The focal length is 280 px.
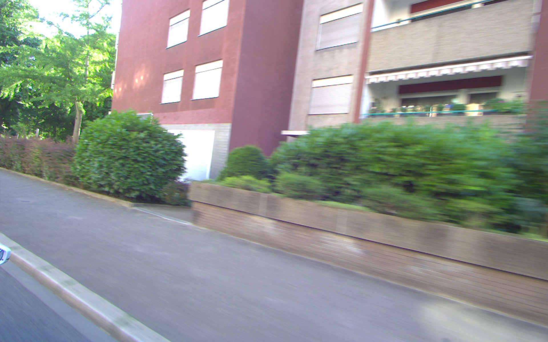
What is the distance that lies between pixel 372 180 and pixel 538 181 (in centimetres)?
252

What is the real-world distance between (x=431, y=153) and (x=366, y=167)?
0.96m

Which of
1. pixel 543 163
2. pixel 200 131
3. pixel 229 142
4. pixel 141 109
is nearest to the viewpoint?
pixel 543 163

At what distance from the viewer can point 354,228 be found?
433 cm

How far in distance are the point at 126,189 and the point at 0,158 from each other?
9.65 metres

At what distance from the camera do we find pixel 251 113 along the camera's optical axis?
37.4 ft

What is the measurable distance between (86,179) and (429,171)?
8.80 meters

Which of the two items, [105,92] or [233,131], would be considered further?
[105,92]

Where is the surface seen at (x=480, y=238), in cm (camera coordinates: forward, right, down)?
(352, 256, 71)

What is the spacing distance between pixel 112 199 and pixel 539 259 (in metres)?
8.92

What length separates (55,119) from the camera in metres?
42.9

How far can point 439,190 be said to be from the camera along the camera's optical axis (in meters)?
4.08

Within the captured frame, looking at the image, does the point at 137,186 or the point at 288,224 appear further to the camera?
the point at 137,186

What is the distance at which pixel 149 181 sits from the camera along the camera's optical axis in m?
7.88

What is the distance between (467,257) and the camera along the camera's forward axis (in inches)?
141

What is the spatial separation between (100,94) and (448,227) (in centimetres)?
2718

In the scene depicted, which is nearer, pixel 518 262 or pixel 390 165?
pixel 518 262

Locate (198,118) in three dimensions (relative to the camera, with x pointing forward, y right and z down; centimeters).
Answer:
(1224, -335, -252)

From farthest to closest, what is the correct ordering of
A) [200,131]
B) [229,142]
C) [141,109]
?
[141,109], [200,131], [229,142]

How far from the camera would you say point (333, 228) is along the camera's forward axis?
4.48 metres

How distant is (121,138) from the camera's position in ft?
24.9

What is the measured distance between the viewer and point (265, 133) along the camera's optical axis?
1208cm

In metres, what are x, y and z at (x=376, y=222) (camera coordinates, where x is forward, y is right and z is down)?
(4.15, 1.49, 0.62)
